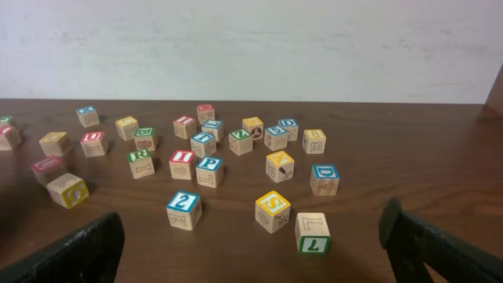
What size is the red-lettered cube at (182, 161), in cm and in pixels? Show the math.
Physical span ≈ 3.9 cm
Endpoints: (181, 178), (183, 151)
Span in the image = √((183 - 181)² + (178 - 151)²) = 27 px
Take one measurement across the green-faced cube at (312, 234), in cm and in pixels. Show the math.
Physical span ≈ 4.0 cm
Endpoints: (312, 213), (312, 253)
Span in the image = 253 - 213 = 40 px
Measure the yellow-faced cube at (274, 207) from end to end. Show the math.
Physical span ≈ 4.1 cm
Endpoints: (259, 223), (284, 198)
Span in the image = √((284 - 259)² + (223 - 198)²) = 35 px
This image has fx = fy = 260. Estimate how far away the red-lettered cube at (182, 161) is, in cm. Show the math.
Distance from the camera = focal length · physical span / span in the image = 260 · 3.9 / 27 = 37.6 cm
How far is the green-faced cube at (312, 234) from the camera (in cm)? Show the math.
Distance from the camera = focal length · physical span / span in the image = 260 · 4.0 / 40 = 26.0 cm
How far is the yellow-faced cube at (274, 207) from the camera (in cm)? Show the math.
Distance from the camera = focal length · physical span / span in the image = 260 · 4.1 / 35 = 30.5 cm
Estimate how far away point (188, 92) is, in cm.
60.8
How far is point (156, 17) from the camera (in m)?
0.522
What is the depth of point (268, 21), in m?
0.522
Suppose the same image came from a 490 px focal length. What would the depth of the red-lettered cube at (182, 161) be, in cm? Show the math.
Distance from the camera = focal length · physical span / span in the image = 490 · 3.9 / 27 = 70.8 cm
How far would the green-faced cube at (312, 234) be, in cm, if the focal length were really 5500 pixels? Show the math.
Distance from the camera = focal length · physical span / span in the image = 5500 · 4.0 / 40 = 550.0 cm
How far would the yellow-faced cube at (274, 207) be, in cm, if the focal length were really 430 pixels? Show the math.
Distance from the camera = focal length · physical span / span in the image = 430 · 4.1 / 35 = 50.4 cm
